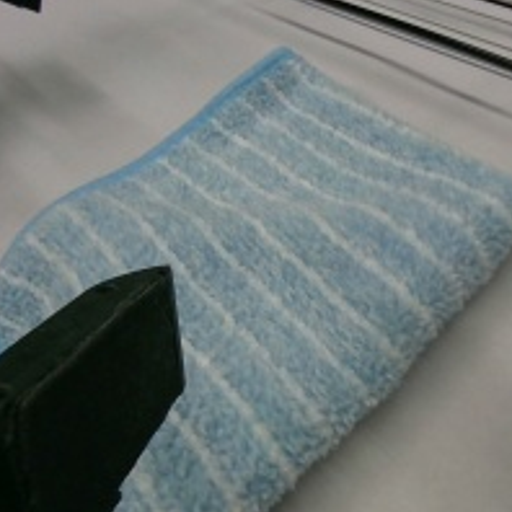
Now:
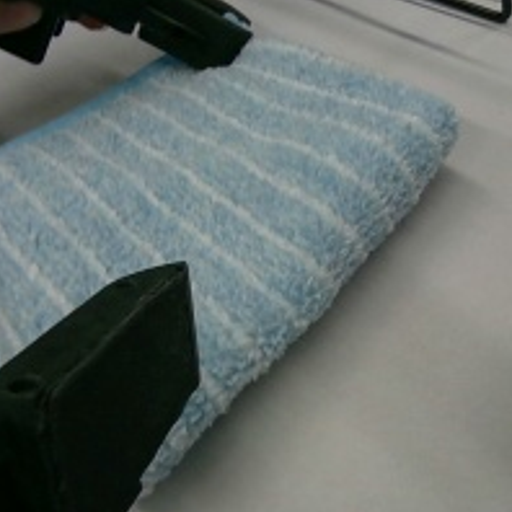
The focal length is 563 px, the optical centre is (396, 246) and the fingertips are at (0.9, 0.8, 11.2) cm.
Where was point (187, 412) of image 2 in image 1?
[256, 487]
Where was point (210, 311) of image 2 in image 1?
[284, 384]
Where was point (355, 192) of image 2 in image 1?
[433, 273]
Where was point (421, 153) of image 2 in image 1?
[500, 239]
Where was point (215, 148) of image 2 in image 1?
[287, 204]
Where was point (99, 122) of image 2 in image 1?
[168, 172]
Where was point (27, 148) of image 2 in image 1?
[98, 195]
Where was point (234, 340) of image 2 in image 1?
[307, 416]
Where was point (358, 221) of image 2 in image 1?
[433, 303]
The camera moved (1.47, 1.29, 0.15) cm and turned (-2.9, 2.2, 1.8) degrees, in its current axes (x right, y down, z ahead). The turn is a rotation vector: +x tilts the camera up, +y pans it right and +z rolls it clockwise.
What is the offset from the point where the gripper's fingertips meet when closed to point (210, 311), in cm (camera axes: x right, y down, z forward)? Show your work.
Match in image 1: (284, 384)
Lens distortion: small
Corrected for the turn = (284, 384) rotated by (2.9, -2.2, -1.8) degrees = (267, 359)
Shift in x = 267 - 210 = 57 px
Pixels from centre = 267 - 396 = -129 px
Depth = (focal length * move right - pixels from centre * move ahead) / shift = (563 * 1.47 - (-129) * 0.15) / 57 = (827.61 - (-19.35)) / 57 = 846.96 / 57 = 14.9 cm
Right of the camera = (x - centre x) * depth / focal length = (210 - 396) * 14.9 / 563 = -4.9 cm
Down from the camera = (y - centre y) * depth / focal length = (311 - 246) * 14.9 / 563 = 1.7 cm
Offset = (right, down, depth) - fingertips = (-4.9, 1.7, 14.9) - (0.9, 0.8, 11.2) = (-5.8, 0.9, 3.7) cm
Would closing now pinch that exact spot? no
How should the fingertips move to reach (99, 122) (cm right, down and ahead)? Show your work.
Match in image 1: (168, 172)
Lens distortion: small
Corrected for the turn = (168, 172) rotated by (2.9, -2.2, -1.8) degrees = (138, 149)
Shift in x = 138 - 99 = 39 px
Pixels from centre = 138 - 396 = -258 px
Depth = (focal length * move right - pixels from centre * move ahead) / shift = (563 * 1.47 - (-258) * 0.15) / 39 = (827.61 - (-38.7)) / 39 = 866.31 / 39 = 22.2 cm
Right of the camera = (x - centre x) * depth / focal length = (99 - 396) * 22.2 / 563 = -11.7 cm
Down from the camera = (y - centre y) * depth / focal length = (122 - 246) * 22.2 / 563 = -4.9 cm
Offset = (right, down, depth) - fingertips = (-11.7, -4.9, 22.2) - (0.9, 0.8, 11.2) = (-12.6, -5.7, 11.0) cm
Would closing now pinch that exact spot? no
